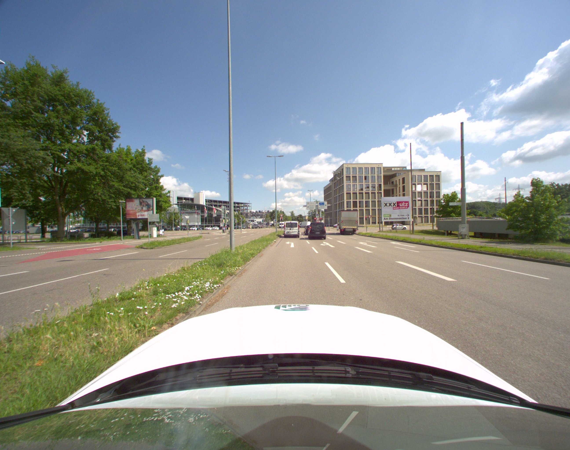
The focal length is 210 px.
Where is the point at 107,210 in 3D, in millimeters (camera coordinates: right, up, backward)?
(-25128, 1769, -29585)

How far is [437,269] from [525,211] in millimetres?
12842

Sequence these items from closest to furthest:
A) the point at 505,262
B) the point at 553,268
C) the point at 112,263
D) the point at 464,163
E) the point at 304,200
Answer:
the point at 553,268
the point at 505,262
the point at 112,263
the point at 464,163
the point at 304,200

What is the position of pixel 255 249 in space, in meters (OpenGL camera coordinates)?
(-1.68, -1.27, -10.78)

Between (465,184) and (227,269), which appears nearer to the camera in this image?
(227,269)

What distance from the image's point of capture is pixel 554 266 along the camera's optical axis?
7.50 metres

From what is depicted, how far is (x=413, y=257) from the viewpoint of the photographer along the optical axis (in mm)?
9692

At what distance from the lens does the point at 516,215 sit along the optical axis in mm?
14888

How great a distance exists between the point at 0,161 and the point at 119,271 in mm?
16311

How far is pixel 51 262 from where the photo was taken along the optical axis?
37.5 ft

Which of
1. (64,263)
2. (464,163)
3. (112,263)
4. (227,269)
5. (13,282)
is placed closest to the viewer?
(227,269)

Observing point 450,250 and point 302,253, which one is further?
point 450,250

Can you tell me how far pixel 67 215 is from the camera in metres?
25.8

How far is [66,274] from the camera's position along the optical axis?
24.6 feet

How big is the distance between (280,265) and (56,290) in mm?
6058

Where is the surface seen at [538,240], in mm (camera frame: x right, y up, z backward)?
(16188, -1046, -13857)

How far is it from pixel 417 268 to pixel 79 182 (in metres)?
40.7

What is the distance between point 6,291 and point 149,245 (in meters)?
13.7

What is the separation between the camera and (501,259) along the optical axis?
30.3 feet

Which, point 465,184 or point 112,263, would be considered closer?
point 112,263

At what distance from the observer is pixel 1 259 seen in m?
12.5

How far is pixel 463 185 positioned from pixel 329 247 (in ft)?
43.3

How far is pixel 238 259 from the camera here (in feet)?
24.5
